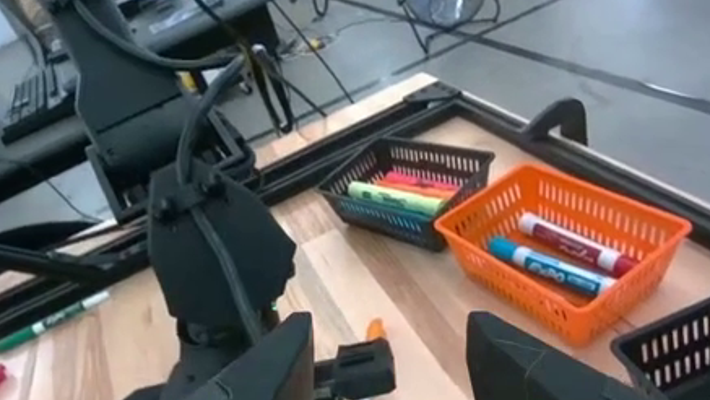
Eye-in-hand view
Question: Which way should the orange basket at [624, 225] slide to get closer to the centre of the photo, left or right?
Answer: left

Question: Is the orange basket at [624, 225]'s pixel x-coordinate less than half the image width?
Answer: no

